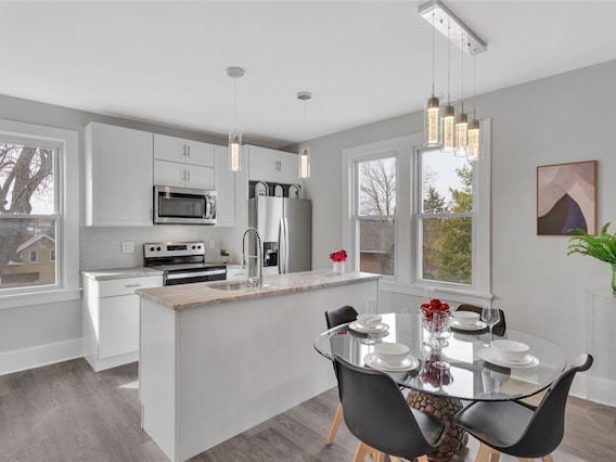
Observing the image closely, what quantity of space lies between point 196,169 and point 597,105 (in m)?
3.99

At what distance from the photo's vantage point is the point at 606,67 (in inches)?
105

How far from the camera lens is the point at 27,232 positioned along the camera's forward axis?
3.58 m

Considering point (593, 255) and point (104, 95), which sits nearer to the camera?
point (593, 255)

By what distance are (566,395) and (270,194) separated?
397 centimetres

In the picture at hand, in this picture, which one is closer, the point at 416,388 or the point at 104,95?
the point at 416,388

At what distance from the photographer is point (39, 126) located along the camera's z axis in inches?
139

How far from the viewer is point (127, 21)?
7.04 ft

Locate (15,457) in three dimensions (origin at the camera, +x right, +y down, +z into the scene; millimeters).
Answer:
(-1745, 1350, 2132)

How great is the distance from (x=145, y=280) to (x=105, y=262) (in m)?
0.70

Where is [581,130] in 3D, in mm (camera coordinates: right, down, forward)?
(2163, -793, 2779)

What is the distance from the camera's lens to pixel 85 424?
248 cm

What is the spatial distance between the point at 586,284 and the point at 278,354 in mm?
2457

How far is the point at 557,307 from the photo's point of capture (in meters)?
2.90

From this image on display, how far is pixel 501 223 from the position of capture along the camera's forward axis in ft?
10.5

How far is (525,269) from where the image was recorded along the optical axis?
10.0ft

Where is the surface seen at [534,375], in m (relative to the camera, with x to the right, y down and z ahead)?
(1.03, 0.66, 1.60)

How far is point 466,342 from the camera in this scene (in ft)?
6.70

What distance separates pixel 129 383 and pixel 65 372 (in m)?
0.75

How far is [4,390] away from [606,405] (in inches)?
189

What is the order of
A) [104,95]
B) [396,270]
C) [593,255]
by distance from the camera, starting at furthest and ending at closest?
[396,270] > [104,95] > [593,255]

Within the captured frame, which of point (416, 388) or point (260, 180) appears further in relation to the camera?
point (260, 180)

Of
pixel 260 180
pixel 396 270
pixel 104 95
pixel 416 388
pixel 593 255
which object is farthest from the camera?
pixel 260 180
